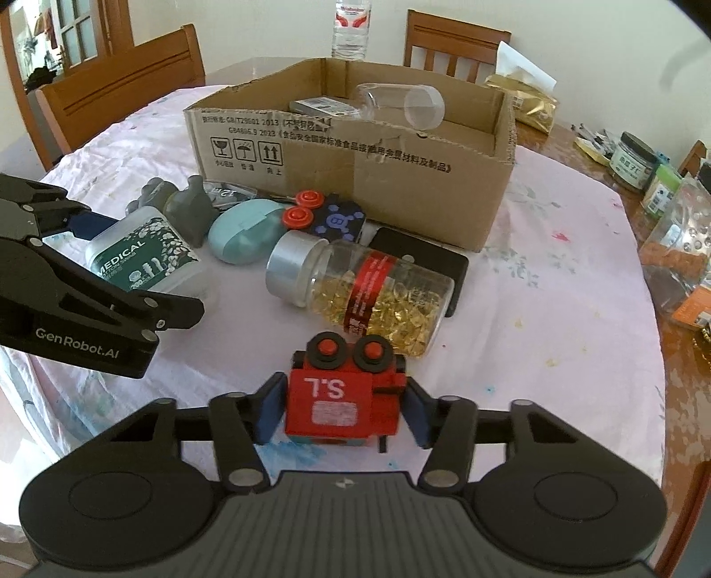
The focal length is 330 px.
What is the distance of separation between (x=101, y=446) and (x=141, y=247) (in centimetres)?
14.0

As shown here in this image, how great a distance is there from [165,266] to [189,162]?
0.667 ft

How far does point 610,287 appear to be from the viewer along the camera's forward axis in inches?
8.47

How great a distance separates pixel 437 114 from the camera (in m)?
0.296

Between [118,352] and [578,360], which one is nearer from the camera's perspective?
[118,352]

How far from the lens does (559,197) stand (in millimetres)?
292

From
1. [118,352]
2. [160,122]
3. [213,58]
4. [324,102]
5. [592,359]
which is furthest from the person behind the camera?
[213,58]

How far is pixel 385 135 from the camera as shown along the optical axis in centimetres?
17.8

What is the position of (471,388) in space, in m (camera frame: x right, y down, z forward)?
(0.068, 0.045, 0.166)

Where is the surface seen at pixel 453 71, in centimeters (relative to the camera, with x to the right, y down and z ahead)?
(40.3, -87.4, 96.3)

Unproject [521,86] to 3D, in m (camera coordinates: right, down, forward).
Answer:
(0.290, -0.361, 0.400)

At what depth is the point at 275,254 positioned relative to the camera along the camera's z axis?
16.7cm

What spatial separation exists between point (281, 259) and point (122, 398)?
122 millimetres

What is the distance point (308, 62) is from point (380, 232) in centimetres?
28.4

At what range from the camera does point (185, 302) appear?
146mm

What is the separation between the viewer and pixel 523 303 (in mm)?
201

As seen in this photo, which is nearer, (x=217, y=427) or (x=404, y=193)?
(x=217, y=427)

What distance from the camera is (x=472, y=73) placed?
942mm

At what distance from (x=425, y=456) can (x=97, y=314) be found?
15.2 cm

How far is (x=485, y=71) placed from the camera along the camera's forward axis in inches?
36.10

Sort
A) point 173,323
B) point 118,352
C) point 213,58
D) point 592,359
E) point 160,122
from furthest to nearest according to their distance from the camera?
point 213,58
point 160,122
point 592,359
point 173,323
point 118,352

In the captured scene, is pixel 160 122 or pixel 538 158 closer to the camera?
pixel 538 158

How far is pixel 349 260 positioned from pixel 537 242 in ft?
0.593
